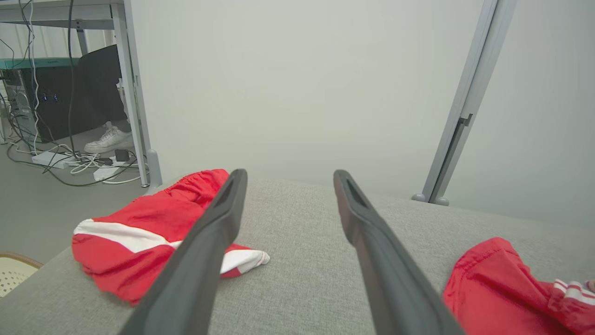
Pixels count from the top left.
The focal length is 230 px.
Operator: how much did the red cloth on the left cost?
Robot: i can't tell its price from a photo.
Operator: What's the depth to the spot at pixel (245, 318)? Reply in plain English.
Robot: 21.0 cm, roughly.
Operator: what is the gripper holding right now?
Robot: nothing, it's empty
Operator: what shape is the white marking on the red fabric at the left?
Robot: a long stripe
